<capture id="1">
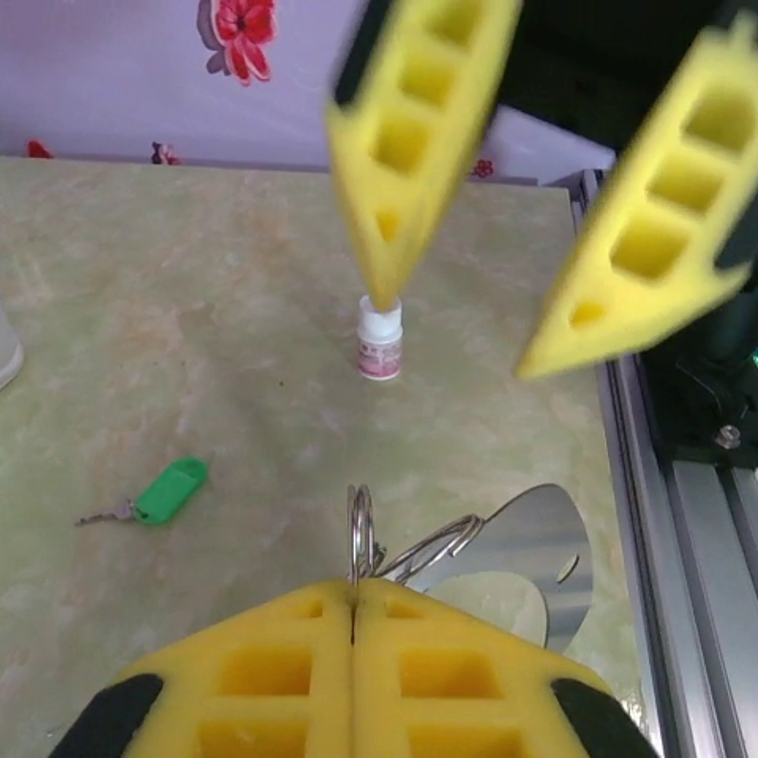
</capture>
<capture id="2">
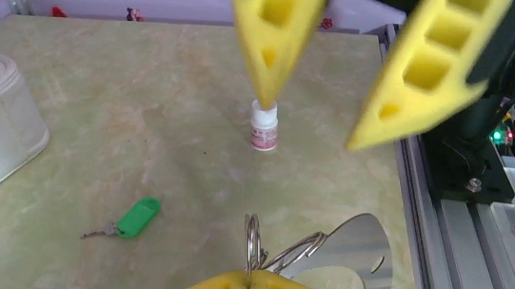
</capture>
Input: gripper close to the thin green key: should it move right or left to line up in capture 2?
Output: left
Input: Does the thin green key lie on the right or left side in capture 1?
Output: left
